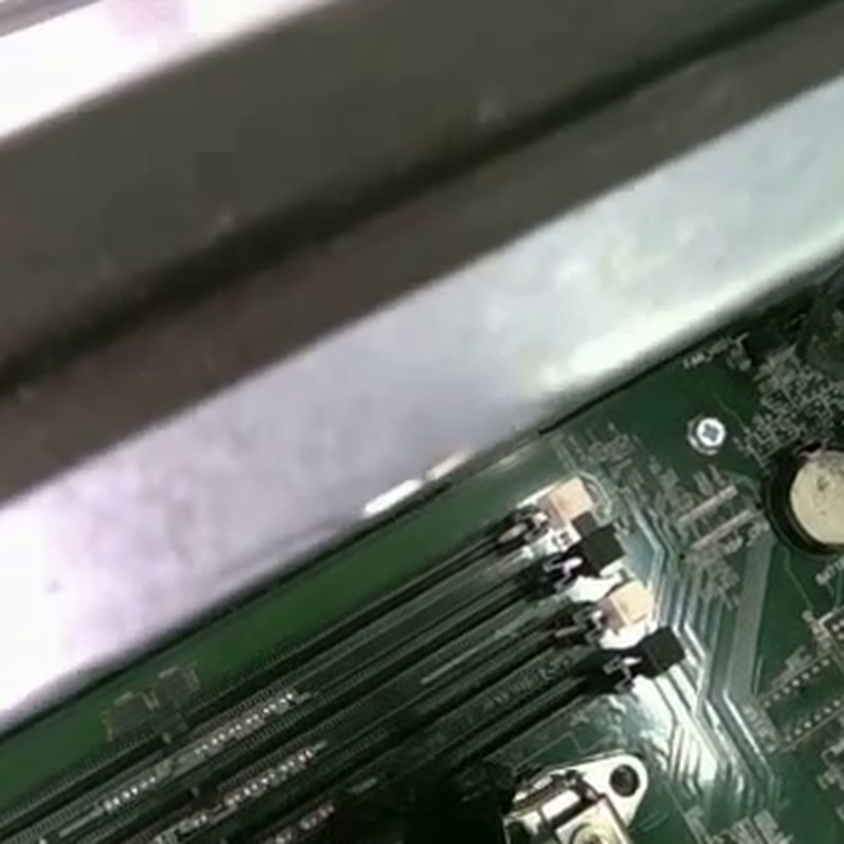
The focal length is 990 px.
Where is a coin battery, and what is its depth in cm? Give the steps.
Position in the image: (825, 496)
Edges: (824, 444), (824, 553)
Span in the image = 553 - 444 = 109 px
Actual span ≈ 2.2 cm
Depth = focal length * actual span / span in the image = 990 * 2.2 / 109 = 20.0 cm
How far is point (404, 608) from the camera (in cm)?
18.3
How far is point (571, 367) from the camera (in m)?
0.038
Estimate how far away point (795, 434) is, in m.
0.206
